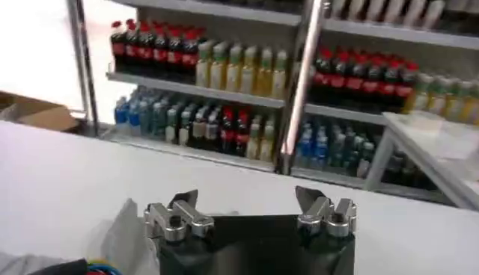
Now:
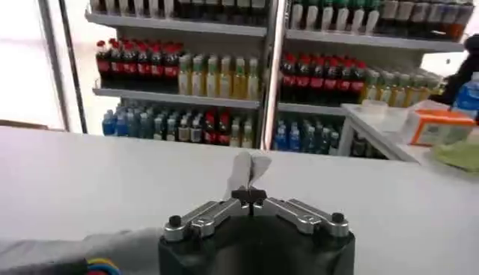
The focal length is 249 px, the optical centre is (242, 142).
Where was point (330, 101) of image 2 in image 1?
[368, 107]
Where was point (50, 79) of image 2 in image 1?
[72, 59]
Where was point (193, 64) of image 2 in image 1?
[213, 53]
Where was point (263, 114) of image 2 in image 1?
[288, 115]
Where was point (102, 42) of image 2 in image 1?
[118, 23]
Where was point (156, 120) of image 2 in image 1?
[169, 112]
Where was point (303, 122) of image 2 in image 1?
[333, 127]
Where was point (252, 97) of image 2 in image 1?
[277, 95]
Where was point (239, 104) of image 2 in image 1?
[262, 101]
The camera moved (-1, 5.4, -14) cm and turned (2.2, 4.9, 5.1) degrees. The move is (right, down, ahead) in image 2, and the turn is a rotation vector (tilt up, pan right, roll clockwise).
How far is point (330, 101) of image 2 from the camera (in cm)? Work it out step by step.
Same point in image 1: (368, 107)
Lens distortion: small
With the camera's turn undone = (368, 107) rotated by (-2.2, -4.9, -5.1) degrees = (339, 108)
Disparity in x = 339 - 330 = 9 px, too small to triangulate
Estimated depth: about 131.6 cm
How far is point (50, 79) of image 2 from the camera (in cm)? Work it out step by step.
Same point in image 1: (72, 59)
Lens distortion: small
With the camera's turn undone = (72, 59) rotated by (-2.2, -4.9, -5.1) degrees = (34, 82)
Disparity in x = 34 - 50 = -16 px
Pixels from centre = 34 - 242 = -208 px
Depth = (focal length * move right - pixels from centre * move ahead) / disparity = (249 * (-1) - (-208) * (-14)) / (-16) = (-249 - 2912) / (-16) = -3161 / (-16) = 197.6 cm
